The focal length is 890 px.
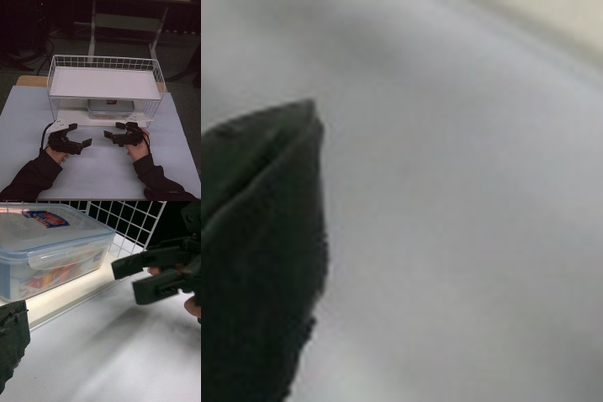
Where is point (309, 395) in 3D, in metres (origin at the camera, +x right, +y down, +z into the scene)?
(-0.018, 0.040, 0.195)

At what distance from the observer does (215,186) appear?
78 mm

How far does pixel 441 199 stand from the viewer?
0.698 ft

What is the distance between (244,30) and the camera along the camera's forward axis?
0.289 metres

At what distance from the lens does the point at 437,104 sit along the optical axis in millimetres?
233

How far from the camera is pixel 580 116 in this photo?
0.686ft

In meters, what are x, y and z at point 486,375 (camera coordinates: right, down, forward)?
(0.017, 0.034, 0.180)

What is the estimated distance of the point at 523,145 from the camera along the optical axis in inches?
8.33

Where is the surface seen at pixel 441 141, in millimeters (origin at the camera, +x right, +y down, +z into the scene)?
(10, -15, 224)

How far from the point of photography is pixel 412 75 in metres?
0.244

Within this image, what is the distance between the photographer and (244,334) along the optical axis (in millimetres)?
77

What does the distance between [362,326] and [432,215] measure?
1.17 inches

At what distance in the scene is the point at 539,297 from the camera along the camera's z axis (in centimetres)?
18.5

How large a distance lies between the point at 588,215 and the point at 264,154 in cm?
12.0

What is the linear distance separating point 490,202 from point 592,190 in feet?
0.080
